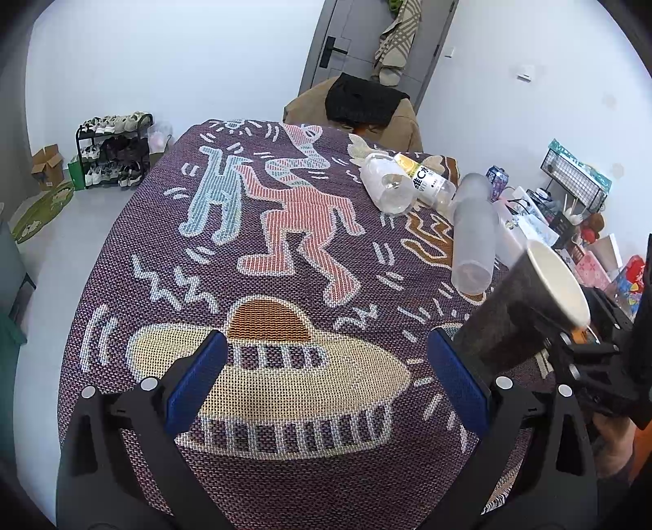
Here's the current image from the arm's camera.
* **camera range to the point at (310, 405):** 16.2 cm
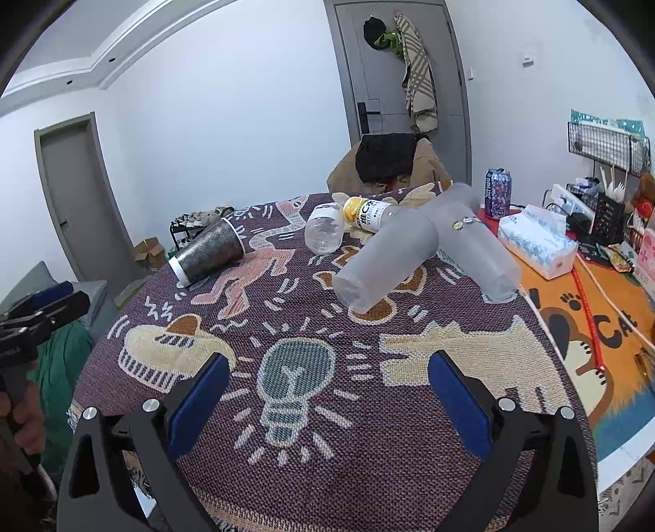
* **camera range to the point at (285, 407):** 20.7 cm
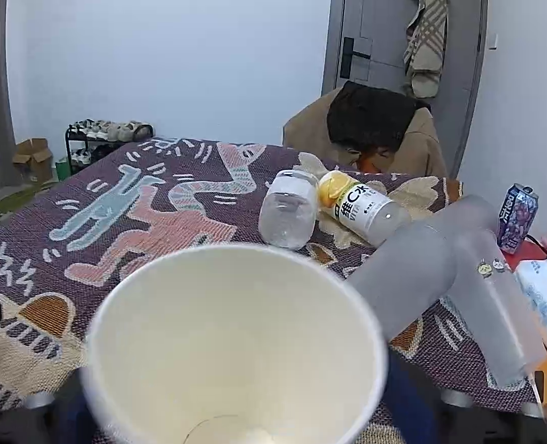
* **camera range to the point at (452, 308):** 29.6 cm
